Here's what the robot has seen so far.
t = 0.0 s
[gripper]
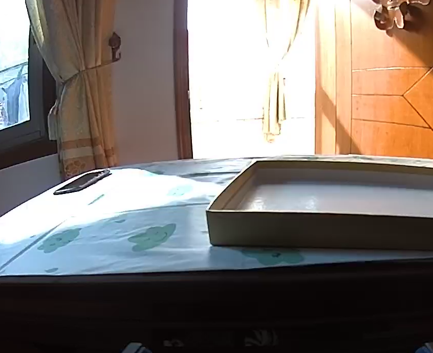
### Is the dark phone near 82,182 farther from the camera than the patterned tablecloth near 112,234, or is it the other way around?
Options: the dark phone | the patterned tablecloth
the dark phone

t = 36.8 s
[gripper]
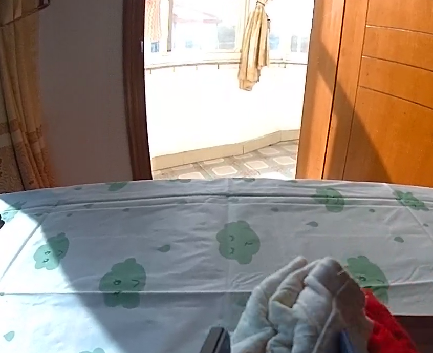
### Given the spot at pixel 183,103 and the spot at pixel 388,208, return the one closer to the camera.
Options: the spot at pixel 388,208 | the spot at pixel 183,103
the spot at pixel 388,208

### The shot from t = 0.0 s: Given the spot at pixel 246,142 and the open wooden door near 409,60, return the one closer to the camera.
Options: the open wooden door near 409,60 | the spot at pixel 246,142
the open wooden door near 409,60

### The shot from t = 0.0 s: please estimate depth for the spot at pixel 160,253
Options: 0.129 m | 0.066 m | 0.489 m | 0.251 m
0.251 m

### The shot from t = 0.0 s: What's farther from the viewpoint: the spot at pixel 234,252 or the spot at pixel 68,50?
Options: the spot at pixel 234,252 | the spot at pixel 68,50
the spot at pixel 68,50

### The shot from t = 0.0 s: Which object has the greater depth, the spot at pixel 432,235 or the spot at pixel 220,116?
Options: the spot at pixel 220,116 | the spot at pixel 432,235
the spot at pixel 220,116

